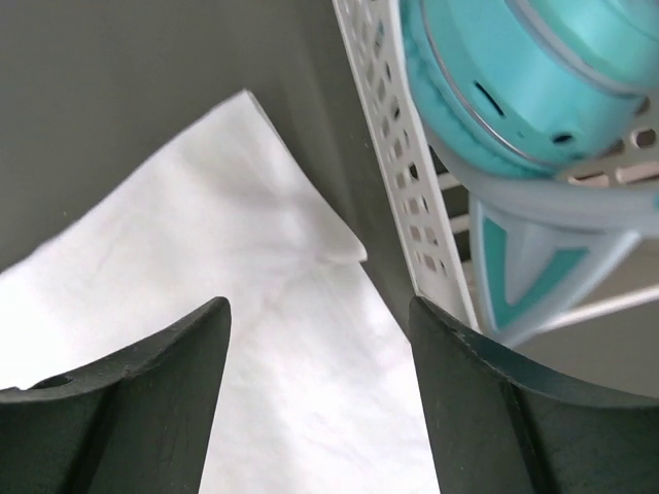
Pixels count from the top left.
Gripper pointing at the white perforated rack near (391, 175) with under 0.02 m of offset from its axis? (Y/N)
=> N.
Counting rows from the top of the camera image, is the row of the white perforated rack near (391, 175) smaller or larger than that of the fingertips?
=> The row number is smaller for the white perforated rack near (391, 175).
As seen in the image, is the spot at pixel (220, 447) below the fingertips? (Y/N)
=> Y.
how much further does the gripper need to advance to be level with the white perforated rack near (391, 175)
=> The white perforated rack near (391, 175): 0.068 m.
